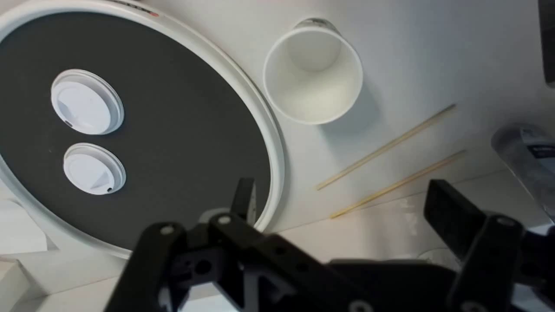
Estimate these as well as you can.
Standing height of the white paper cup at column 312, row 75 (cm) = 11.0
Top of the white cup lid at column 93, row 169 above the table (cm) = 4.0
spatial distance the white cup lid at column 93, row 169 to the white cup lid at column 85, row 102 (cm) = 11.4
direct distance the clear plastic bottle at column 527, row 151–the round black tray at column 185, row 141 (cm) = 42.1
